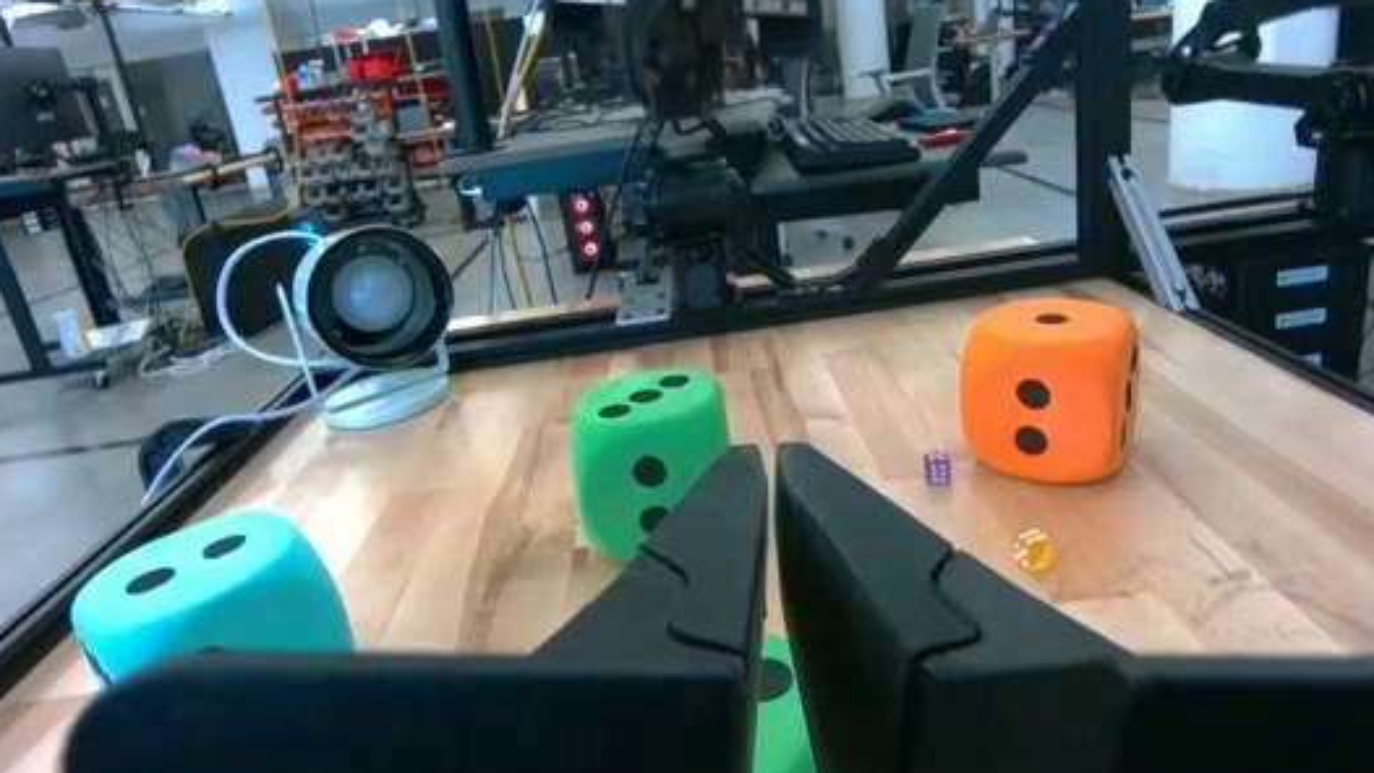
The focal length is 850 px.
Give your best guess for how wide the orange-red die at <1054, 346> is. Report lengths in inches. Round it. about 3 in
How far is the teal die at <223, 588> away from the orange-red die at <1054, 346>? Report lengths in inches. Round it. about 15 in
